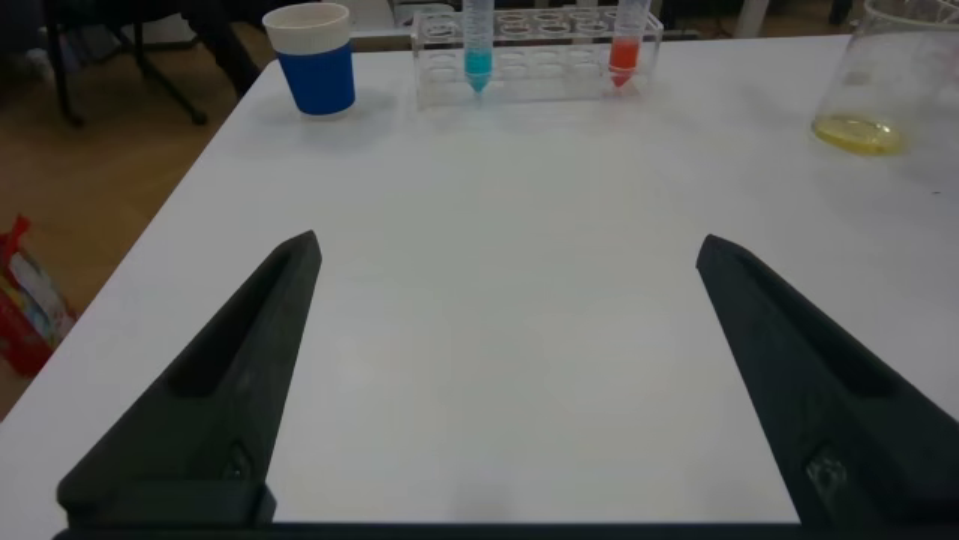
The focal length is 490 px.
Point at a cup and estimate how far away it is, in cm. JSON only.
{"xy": [307, 27], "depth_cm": 41.6}
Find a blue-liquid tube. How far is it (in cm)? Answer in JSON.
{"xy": [474, 51], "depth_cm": 47.2}
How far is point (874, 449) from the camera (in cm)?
7.2
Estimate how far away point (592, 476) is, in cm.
22.9
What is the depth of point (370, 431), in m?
0.248
